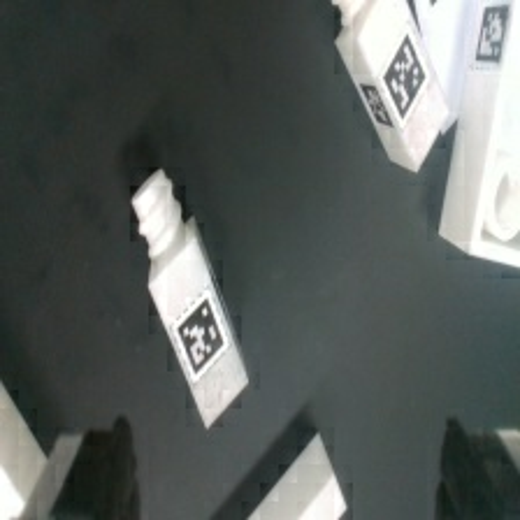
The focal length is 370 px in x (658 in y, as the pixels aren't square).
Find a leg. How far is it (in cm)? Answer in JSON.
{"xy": [186, 302], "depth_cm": 20.6}
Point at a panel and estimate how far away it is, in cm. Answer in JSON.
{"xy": [488, 186], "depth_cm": 24.3}
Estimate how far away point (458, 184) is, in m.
0.260
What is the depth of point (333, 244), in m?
0.254
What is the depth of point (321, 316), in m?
0.261
